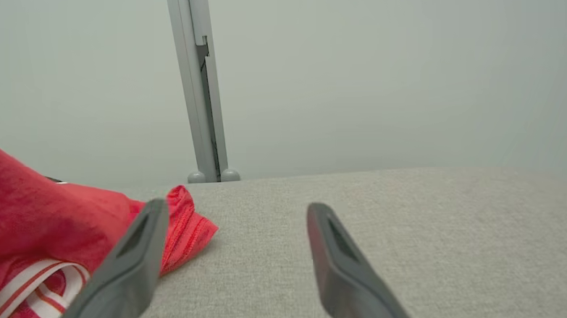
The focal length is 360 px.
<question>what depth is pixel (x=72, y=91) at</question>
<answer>approx. 0.635 meters</answer>
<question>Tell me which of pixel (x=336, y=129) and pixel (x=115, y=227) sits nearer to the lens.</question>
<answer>pixel (x=115, y=227)</answer>
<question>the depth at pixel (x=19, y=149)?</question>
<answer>approx. 0.671 meters</answer>
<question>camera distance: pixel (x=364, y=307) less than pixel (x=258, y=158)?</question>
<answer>yes</answer>
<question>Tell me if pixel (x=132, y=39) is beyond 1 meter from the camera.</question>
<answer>no</answer>
